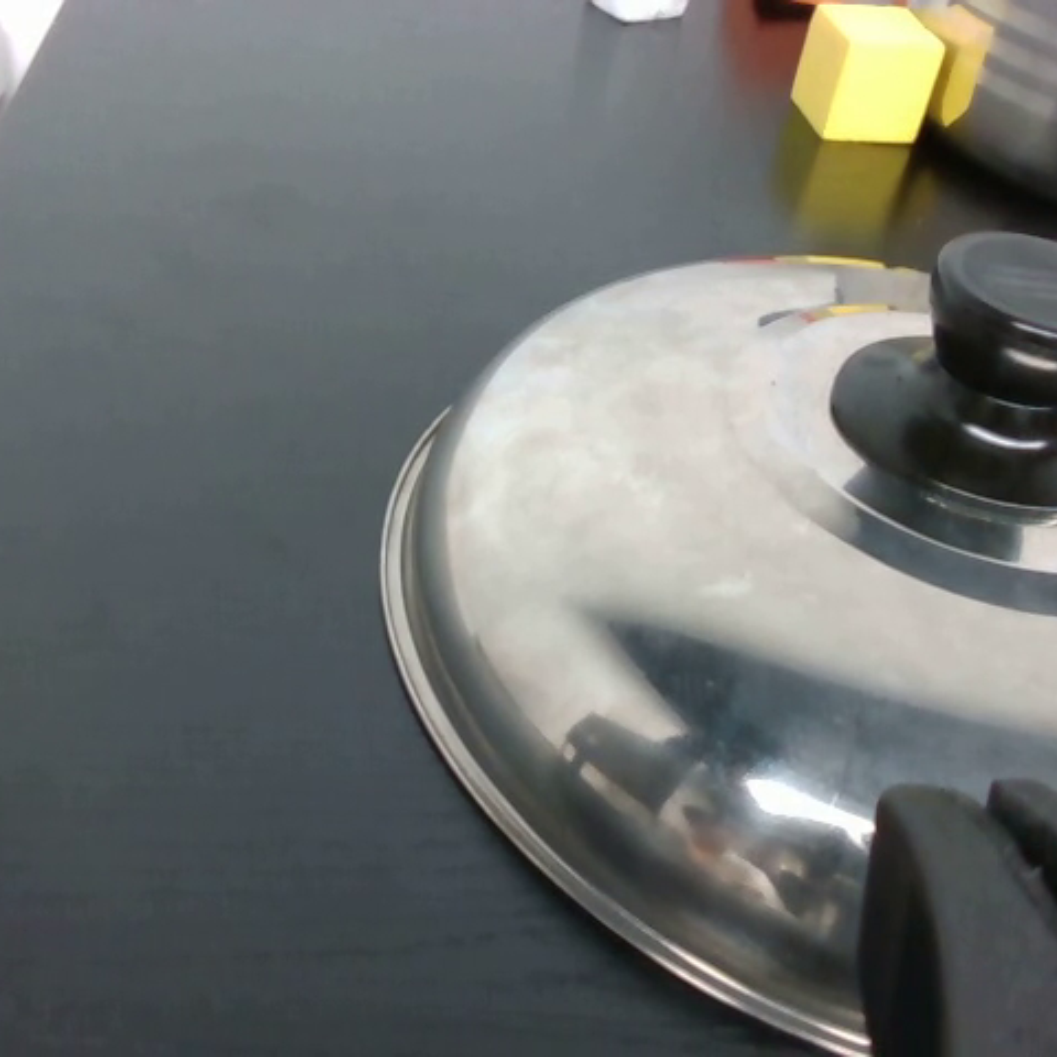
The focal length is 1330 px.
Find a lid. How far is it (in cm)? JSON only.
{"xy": [774, 540], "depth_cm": 22.4}
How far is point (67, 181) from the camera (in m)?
0.385
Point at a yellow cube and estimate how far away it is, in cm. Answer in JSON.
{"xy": [870, 60], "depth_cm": 47.8}
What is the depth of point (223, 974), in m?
0.192
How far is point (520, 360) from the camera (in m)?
0.281
